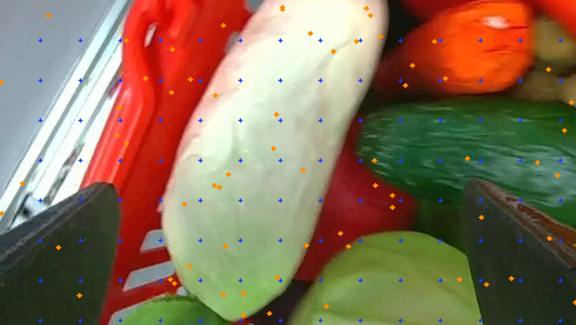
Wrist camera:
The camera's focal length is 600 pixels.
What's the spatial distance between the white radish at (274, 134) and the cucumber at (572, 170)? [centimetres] My estimate is 10.9 cm.
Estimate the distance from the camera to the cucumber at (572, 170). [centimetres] I'd estimate 20.8 cm.
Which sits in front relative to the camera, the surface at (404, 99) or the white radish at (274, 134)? The white radish at (274, 134).
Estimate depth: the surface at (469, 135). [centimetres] That's 20.9 cm.
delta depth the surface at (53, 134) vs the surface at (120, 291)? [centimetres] The gap is 25.6 cm.
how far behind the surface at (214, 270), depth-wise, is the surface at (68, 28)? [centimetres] 27.0 cm.
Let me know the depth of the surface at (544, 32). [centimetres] It's roughly 21.6 cm from the lens.
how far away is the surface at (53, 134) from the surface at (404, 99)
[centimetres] The distance is about 31.7 cm.
